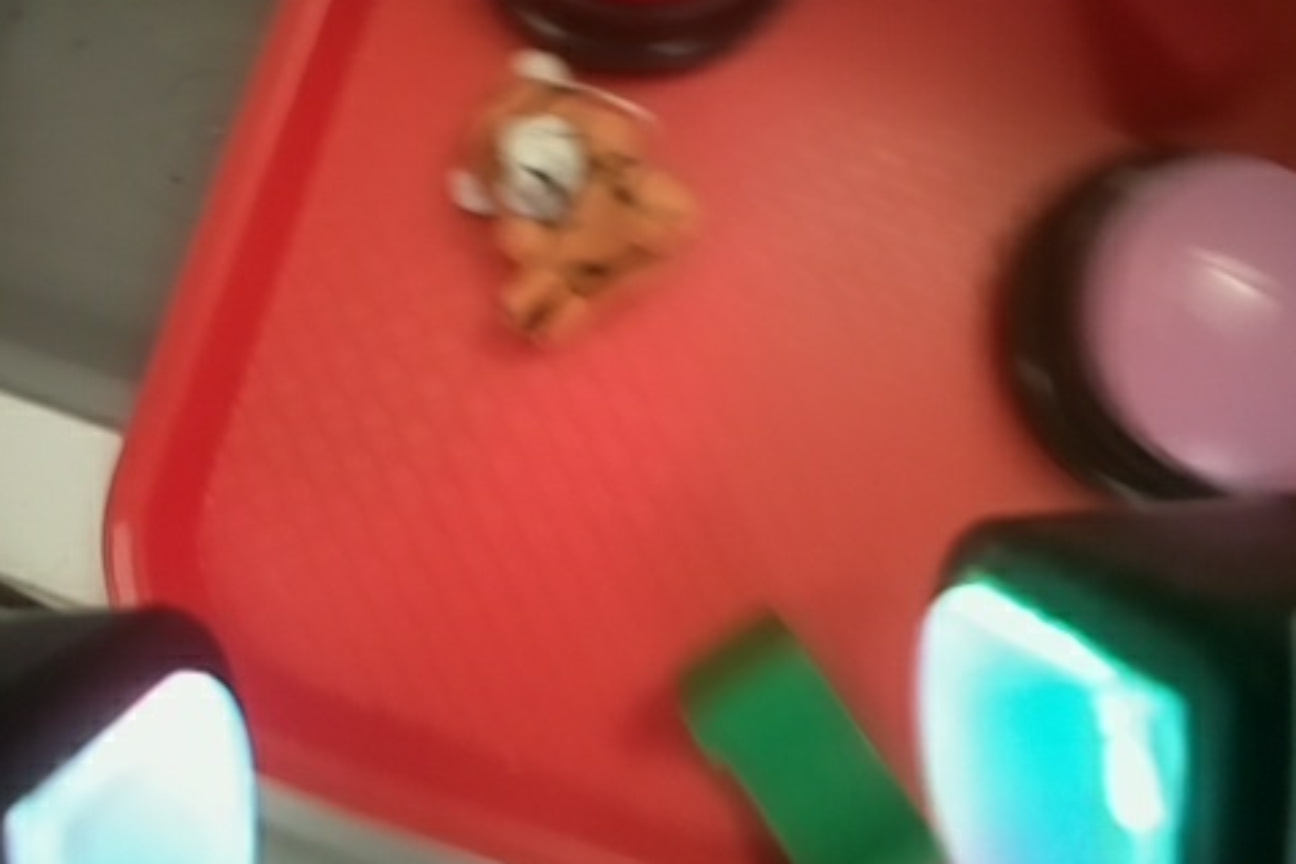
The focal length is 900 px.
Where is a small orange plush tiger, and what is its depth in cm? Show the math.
Pixel: (555, 164)
Endpoints: (510, 80), (616, 292)
Span in pixels = sqrt((616 - 510)^2 + (292 - 80)^2) = 237 px
Actual span ≈ 6.3 cm
Distance = focal length * actual span / span in pixels = 900 * 6.3 / 237 = 23.9 cm
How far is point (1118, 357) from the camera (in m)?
0.205
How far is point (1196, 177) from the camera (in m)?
0.207
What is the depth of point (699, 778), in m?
0.224
